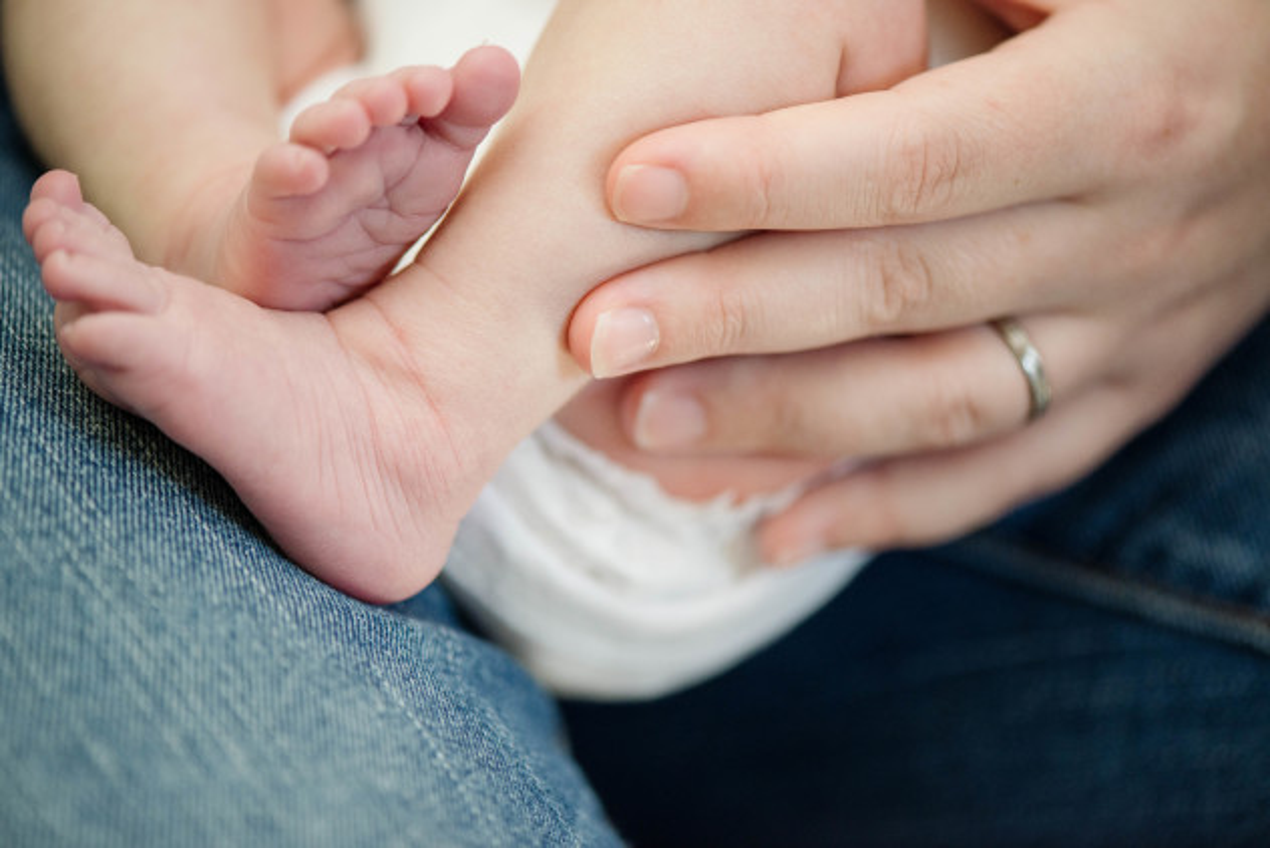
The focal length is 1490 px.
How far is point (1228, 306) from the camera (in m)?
0.262
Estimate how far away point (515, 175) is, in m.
0.208
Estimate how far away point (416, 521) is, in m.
0.209
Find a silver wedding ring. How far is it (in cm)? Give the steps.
Pixel: (1025, 364)
Opposite edges: (1007, 318), (1043, 412)
Size in the image = √((1043 − 1007)² + (412 − 318)²) = 101 px
Actual size ≈ 1.7 cm
Depth = focal length × actual size ÷ size in the image = 1490 × 1.7 ÷ 101 = 25.1 cm
